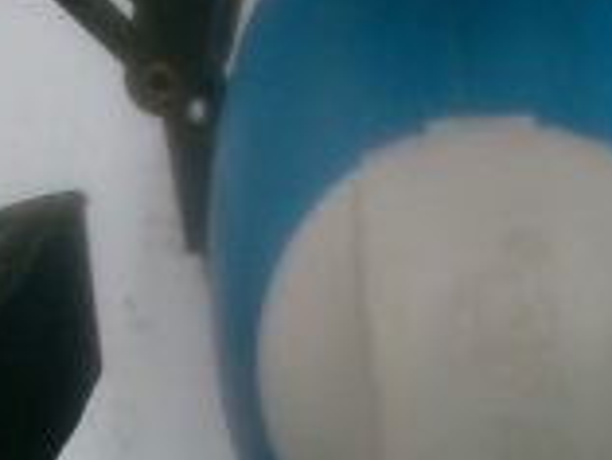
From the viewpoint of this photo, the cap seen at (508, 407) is 4.2 cm away.
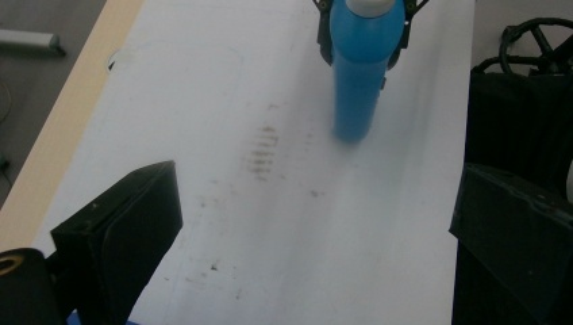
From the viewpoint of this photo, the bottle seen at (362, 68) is 21.8 cm away.
